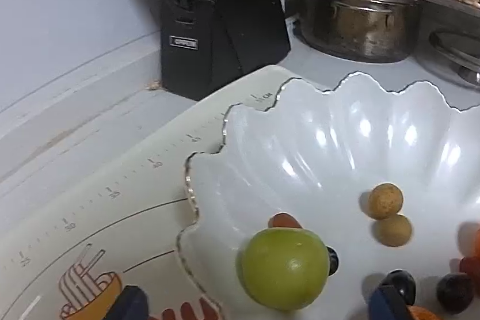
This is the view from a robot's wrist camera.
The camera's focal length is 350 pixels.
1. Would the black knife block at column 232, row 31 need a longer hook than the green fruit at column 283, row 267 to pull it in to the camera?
yes
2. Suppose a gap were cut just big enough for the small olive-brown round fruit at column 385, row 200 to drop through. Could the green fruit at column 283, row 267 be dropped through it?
no
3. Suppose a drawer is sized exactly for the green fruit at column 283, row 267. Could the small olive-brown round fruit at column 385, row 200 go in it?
yes
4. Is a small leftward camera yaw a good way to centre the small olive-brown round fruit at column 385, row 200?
no
